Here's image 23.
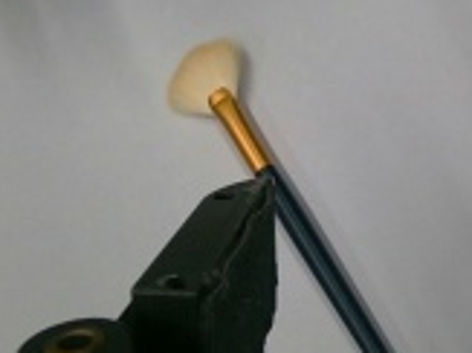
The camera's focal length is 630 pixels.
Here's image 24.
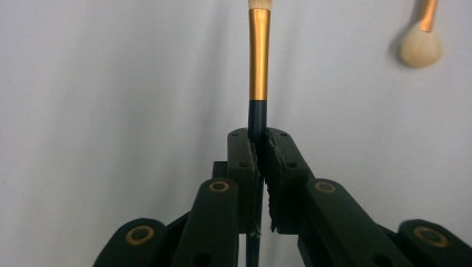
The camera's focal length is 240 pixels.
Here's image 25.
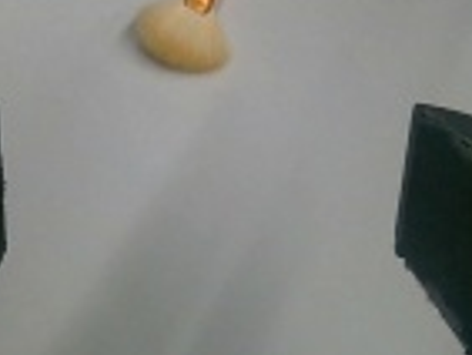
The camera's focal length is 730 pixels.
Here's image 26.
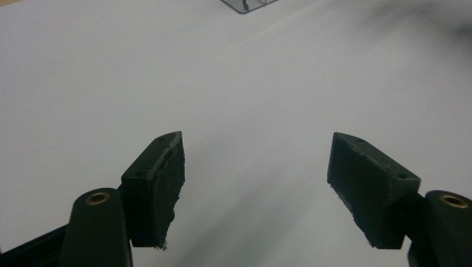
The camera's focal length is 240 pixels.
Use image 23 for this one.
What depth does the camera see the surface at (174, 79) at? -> 23.1 cm.
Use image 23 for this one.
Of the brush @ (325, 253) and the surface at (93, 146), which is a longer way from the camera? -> The surface at (93, 146).
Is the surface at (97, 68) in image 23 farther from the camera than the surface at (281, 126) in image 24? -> Yes.
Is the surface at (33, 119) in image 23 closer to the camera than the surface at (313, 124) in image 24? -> No.
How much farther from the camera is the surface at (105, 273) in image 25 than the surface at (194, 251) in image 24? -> 13.4 cm.
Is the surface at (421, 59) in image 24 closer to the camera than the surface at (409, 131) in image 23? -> Yes.
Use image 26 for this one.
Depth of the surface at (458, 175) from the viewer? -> 20.5 cm.
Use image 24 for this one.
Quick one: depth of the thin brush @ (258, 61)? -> 8.9 cm.
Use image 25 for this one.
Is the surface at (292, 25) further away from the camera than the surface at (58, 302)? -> Yes.
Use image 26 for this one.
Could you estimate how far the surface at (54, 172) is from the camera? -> 18.1 cm.
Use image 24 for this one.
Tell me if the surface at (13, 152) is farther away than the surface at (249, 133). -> Yes.
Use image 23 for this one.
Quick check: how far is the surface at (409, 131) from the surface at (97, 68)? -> 12.0 cm.
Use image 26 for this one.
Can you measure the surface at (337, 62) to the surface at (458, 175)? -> 15.5 cm.
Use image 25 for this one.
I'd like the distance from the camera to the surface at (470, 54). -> 24.4 cm.
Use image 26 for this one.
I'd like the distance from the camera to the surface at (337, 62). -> 27.5 cm.
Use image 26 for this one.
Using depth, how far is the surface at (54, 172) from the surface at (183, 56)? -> 16.2 cm.
